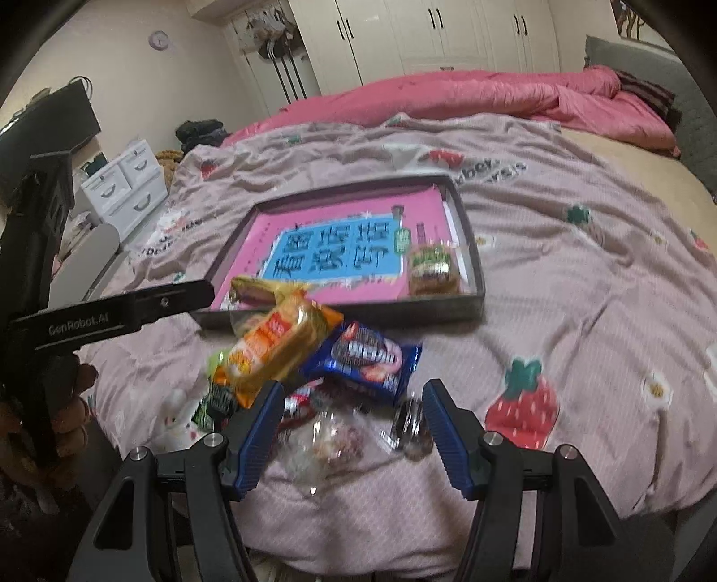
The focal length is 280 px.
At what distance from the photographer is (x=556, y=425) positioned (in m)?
0.130

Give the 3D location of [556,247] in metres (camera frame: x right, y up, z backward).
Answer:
(0.225, 0.073, -0.241)

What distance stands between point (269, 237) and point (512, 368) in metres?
0.342

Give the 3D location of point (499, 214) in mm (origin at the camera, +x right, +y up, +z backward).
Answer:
(177, 121, -289)

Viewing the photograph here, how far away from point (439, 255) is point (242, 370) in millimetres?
182

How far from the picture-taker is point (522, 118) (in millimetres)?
578

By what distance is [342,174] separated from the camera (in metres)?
0.446

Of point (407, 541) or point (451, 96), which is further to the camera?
point (451, 96)

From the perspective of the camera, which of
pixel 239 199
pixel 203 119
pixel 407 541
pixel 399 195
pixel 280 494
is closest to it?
pixel 407 541

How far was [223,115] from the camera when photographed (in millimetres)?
2004

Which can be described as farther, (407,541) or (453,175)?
(453,175)

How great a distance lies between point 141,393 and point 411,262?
335 mm

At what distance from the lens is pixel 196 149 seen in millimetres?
626

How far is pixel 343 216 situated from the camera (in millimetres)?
359

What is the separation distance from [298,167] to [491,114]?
0.458 m

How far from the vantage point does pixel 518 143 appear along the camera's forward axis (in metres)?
0.385

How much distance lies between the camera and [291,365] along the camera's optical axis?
19.3 centimetres

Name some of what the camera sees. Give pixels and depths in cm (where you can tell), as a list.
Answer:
- clear bag (332, 439)
- blue cookie pack (367, 357): 18.9 cm
